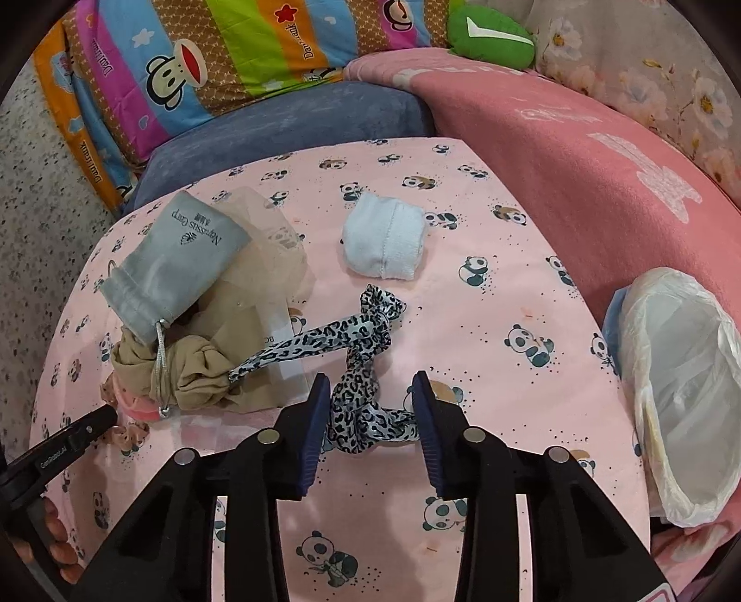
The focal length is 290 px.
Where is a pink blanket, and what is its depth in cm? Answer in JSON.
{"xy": [578, 152], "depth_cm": 27.8}
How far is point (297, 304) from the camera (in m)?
0.21
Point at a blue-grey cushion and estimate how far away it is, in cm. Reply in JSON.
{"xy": [288, 119], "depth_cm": 51.8}
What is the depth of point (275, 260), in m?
0.23
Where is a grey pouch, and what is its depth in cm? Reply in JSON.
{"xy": [172, 263], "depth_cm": 14.3}
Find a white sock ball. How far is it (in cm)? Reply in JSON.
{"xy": [384, 240], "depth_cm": 18.2}
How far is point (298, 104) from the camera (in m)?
0.60
